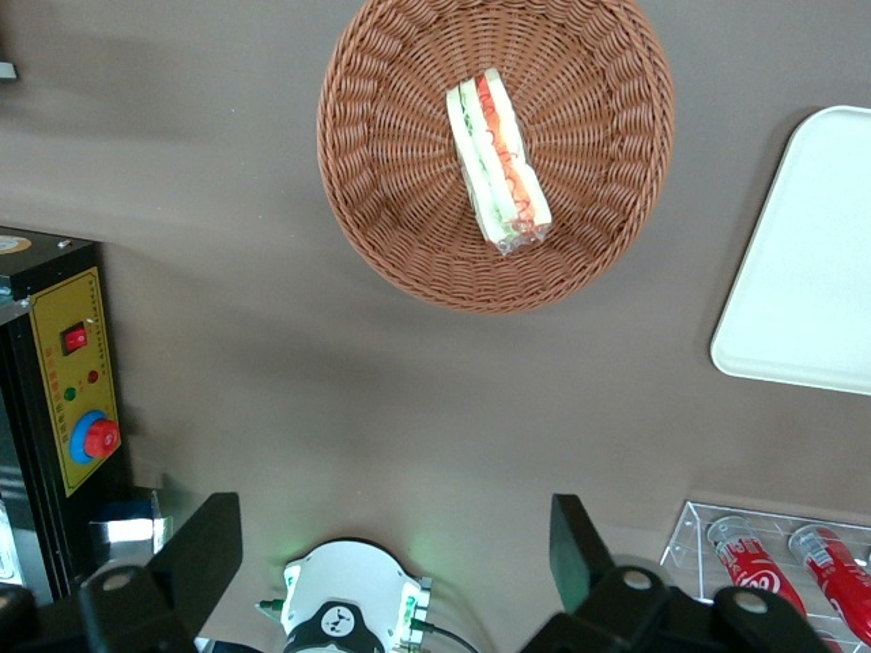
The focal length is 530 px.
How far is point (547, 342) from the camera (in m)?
0.567
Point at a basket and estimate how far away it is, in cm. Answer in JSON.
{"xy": [369, 177], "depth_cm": 49.0}
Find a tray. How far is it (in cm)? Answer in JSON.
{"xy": [817, 272], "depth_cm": 51.5}
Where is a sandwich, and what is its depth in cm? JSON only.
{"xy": [498, 159], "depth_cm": 40.4}
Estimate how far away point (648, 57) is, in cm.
40.2
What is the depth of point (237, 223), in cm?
53.5
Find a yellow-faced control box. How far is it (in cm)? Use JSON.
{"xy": [61, 393], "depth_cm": 52.2}
